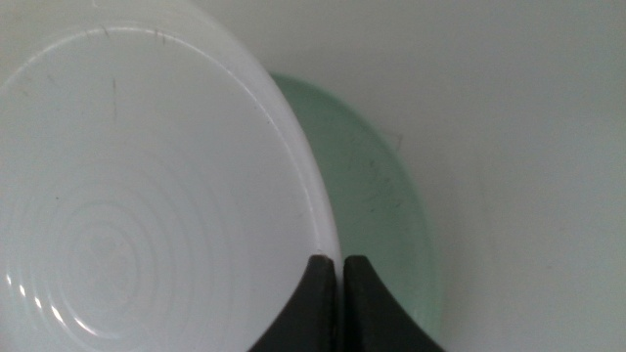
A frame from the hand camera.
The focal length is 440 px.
(1) Report the point-to-point distance between the spot at x=98, y=248 and the spot at x=185, y=138. Answer in centimeters.
Solution: 4.8 cm
(2) Which is farther away in this picture, the spot at x=98, y=248 or the spot at x=319, y=90?
Solution: The spot at x=319, y=90
(3) depth from camera for the spot at x=94, y=56
Answer in centimeters.
Solution: 14.2 cm
(4) In terms of distance to the camera, which is greater: the spot at x=98, y=178 or the spot at x=278, y=76?
Solution: The spot at x=278, y=76
(5) Please report the distance between the lens and the spot at x=250, y=143. Answer in centimeters.
Solution: 13.1 cm
(6) distance the spot at x=278, y=76 and the spot at x=98, y=178
Answer in centimeters.
Solution: 10.1 cm
